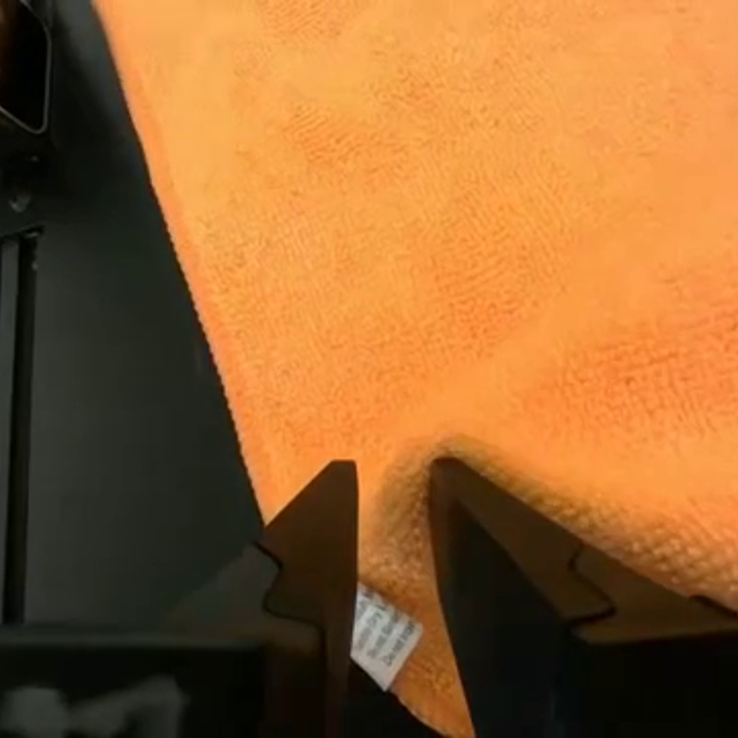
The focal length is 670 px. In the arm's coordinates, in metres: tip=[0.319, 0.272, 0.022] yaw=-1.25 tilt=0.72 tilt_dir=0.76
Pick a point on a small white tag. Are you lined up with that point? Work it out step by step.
Small white tag: pixel (378, 636)
Where the gripper would land, going straight down: (396, 488)
Error right in the picture ≈ -0.004 m
Error up in the picture ≈ -0.024 m
Picture right, in the arm's axes = (cos(yaw), sin(yaw)) = (cos(-1.25), sin(-1.25)) = (0.315, -0.949)
Picture up, in the arm's axes = (-sin(yaw), cos(yaw)) = (0.949, 0.315)
Move = error right * picture right + error up * picture up = -0.004 * (0.315, -0.949) + (-0.024) * (0.949, 0.315) = (-0.024, -0.004) m
Target = tip + move = (0.319, 0.272) + (-0.024, -0.004) = (0.295, 0.268) m
Length of the move = sqrt((-0.024)^2 + (-0.004)^2) = 0.024 m
Lined up (within 0.02 m)? 0.024 >= 0.02, so no
